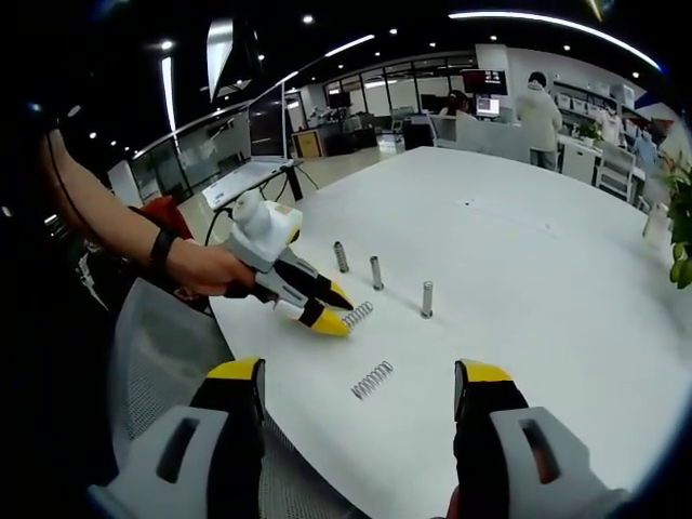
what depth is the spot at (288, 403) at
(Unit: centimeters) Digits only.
22.9

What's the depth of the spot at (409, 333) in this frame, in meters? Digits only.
0.281

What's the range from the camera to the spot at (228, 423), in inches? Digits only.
1.9

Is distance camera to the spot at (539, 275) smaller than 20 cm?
No.

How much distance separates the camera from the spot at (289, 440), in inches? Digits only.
8.1

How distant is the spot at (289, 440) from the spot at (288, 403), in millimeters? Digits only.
49

